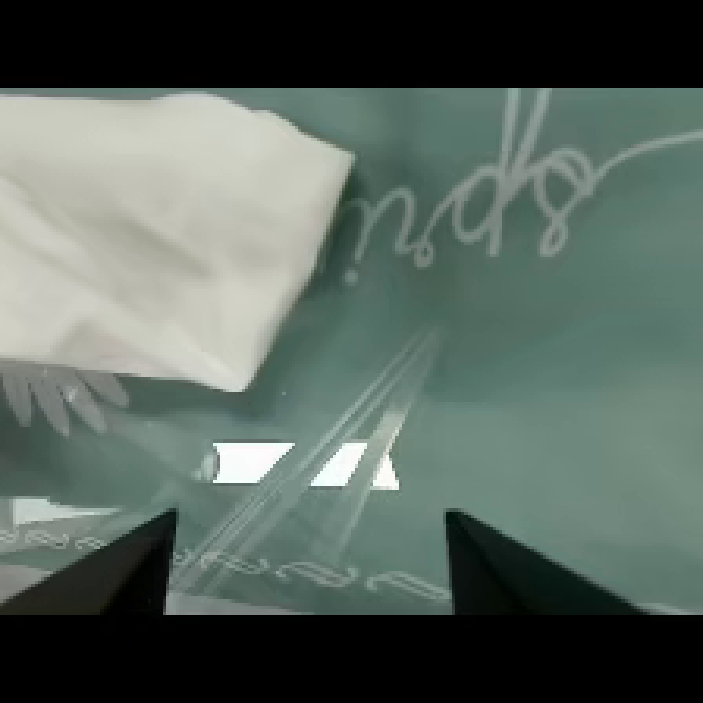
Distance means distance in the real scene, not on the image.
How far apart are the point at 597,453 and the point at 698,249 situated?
0.055 meters

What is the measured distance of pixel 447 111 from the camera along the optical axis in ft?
0.506

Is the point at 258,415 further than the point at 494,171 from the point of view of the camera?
Yes

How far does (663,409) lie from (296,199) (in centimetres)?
9.8

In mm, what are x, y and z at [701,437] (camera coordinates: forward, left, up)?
(163, -89, -11)

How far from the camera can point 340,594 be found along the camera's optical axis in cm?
25.2

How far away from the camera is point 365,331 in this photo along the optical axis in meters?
0.192

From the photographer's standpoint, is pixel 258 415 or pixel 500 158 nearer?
pixel 500 158

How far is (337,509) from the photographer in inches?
9.13

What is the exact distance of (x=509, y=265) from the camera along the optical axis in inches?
6.47

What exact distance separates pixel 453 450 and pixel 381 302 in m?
0.046

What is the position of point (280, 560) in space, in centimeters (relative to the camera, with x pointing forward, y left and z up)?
(25.9, 0.9, -6.1)

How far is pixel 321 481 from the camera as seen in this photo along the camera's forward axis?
9.01 inches

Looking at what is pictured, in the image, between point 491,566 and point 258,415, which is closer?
point 491,566

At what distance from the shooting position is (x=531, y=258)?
0.161m

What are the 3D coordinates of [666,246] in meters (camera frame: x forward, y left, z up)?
(0.147, -0.073, 0.029)

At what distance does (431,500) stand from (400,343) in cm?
5.1

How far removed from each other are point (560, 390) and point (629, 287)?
1.21 inches

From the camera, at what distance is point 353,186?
0.173m

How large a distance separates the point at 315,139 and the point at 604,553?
130 mm

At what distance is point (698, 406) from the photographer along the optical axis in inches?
6.29
